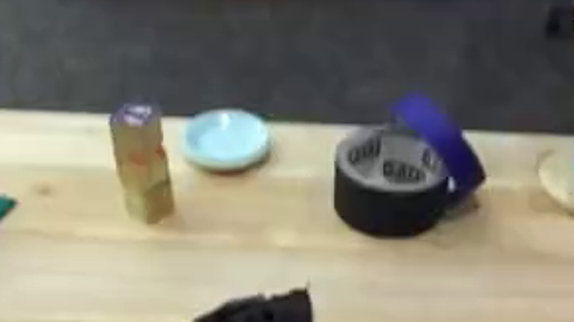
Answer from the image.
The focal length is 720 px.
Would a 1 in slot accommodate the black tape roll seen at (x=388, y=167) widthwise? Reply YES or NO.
NO.
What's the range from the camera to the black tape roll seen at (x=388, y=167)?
Around 0.626 m.
